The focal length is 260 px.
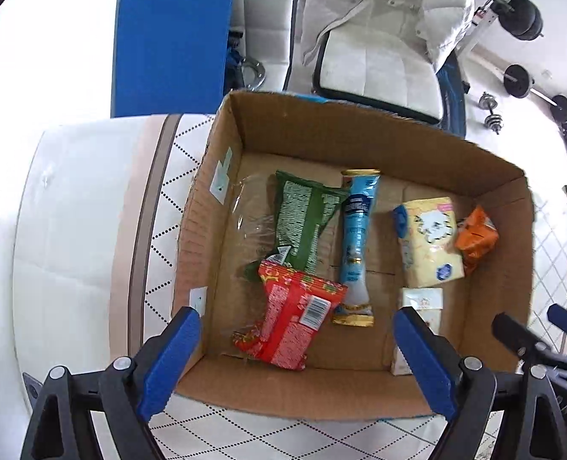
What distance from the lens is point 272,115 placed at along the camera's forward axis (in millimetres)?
228

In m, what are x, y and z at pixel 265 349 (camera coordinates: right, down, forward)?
(-0.018, 0.116, 0.233)

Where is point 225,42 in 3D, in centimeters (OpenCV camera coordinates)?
(-15.1, -46.9, 51.1)

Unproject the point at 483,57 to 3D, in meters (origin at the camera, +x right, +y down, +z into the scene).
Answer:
(1.653, -1.477, 1.310)

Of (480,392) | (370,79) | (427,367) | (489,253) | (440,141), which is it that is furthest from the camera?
(370,79)

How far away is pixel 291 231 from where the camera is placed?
9.49 inches

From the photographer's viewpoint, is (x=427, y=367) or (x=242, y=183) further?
(x=242, y=183)

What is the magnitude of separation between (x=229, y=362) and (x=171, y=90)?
2.054ft

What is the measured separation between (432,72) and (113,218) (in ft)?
3.430

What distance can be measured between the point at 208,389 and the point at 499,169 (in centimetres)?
36.9

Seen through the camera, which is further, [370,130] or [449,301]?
[449,301]

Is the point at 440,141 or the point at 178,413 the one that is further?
the point at 178,413

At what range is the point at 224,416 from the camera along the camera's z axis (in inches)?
10.22

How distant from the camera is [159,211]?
299 millimetres

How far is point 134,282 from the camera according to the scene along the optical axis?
284 mm

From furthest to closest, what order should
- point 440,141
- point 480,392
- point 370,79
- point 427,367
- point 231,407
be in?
point 370,79 → point 440,141 → point 231,407 → point 427,367 → point 480,392

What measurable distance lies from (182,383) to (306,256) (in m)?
0.159

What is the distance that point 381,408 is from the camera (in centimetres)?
17.0

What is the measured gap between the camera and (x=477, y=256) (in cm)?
24.0

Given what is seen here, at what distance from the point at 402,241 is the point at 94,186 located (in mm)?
421

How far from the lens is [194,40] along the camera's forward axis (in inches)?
19.06

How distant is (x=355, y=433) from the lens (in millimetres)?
257

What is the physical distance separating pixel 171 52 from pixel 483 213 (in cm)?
71.3
